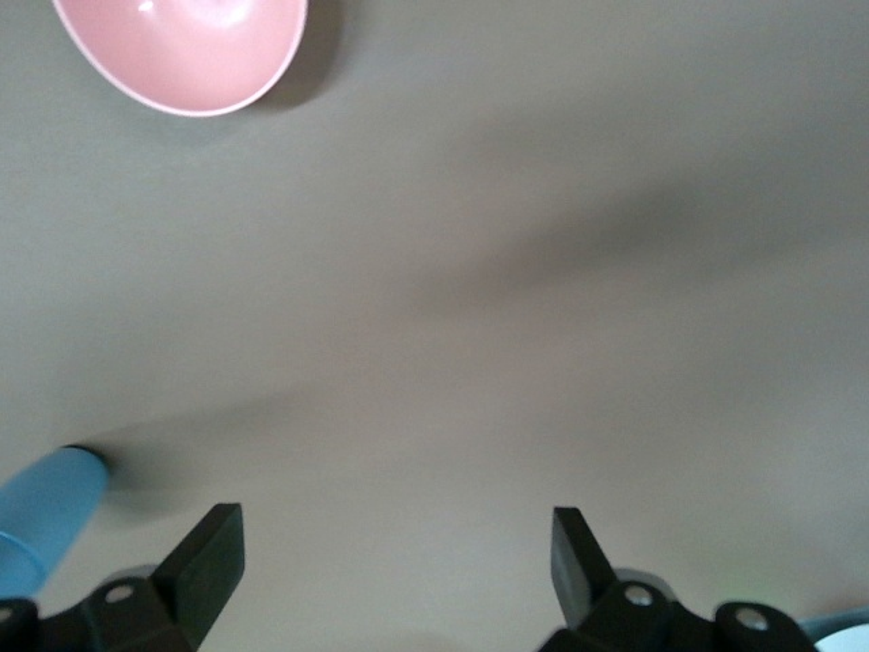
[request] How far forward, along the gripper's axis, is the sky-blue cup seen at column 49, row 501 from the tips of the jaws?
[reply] 23.1 cm.
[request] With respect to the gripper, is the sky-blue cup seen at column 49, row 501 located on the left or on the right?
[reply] Left.
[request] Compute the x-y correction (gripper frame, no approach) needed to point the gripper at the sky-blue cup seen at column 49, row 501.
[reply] Left: 28.7 cm, down: 10.2 cm.
